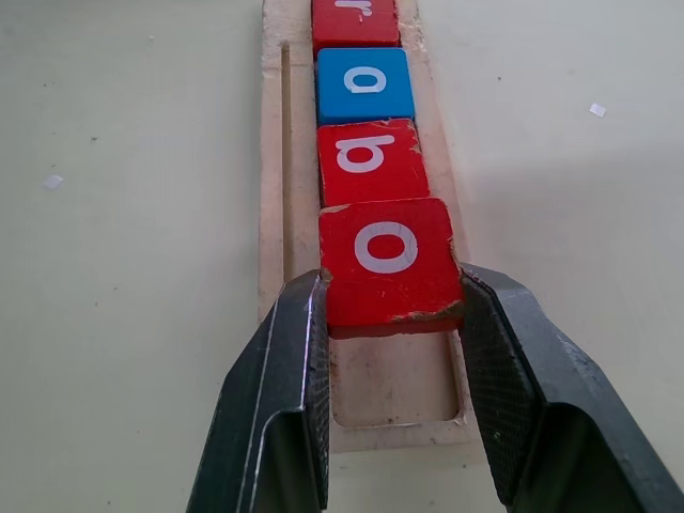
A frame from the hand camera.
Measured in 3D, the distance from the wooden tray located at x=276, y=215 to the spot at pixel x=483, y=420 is 7.7 cm.
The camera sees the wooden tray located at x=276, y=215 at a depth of 12.4 cm.
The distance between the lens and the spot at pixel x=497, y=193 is 13.7 cm.
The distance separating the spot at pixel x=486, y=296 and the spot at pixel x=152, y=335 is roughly 8.6 cm.
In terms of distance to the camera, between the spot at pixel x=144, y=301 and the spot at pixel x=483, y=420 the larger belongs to the spot at pixel x=144, y=301.
